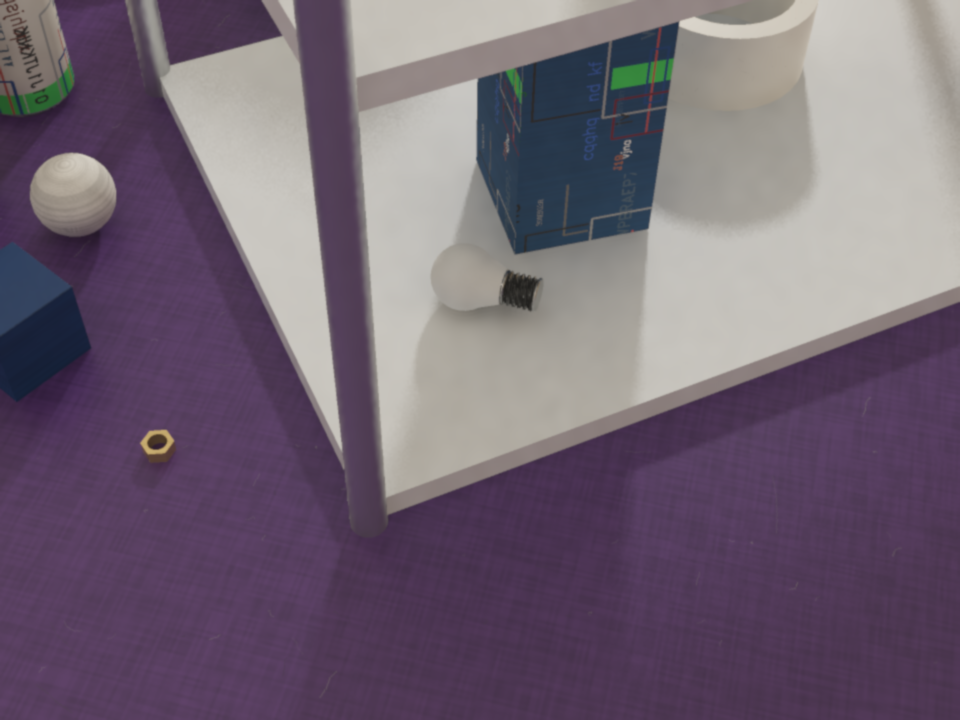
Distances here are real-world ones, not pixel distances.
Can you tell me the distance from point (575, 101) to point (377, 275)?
131 mm

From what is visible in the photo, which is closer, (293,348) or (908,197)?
(293,348)

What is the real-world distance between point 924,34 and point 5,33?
1.673ft

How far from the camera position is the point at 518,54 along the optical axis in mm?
434

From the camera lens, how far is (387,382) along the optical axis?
2.050 ft

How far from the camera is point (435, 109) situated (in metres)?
0.747

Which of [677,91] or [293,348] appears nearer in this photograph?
[293,348]

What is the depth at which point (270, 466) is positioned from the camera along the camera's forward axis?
2.003 ft

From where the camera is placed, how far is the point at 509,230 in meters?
0.676

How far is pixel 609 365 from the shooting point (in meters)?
0.633

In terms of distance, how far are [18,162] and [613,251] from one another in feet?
1.057

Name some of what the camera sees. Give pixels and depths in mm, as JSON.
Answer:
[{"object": "nut", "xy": [157, 439], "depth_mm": 616}, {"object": "ball", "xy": [73, 194], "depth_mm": 670}]

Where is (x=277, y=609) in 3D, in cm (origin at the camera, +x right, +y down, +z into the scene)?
(-8.3, 10.2, 56.5)

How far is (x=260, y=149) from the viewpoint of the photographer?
2.378 ft

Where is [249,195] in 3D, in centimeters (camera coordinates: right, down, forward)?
(-11.8, -8.4, 70.2)

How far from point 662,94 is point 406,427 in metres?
0.190

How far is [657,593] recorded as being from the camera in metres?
0.572
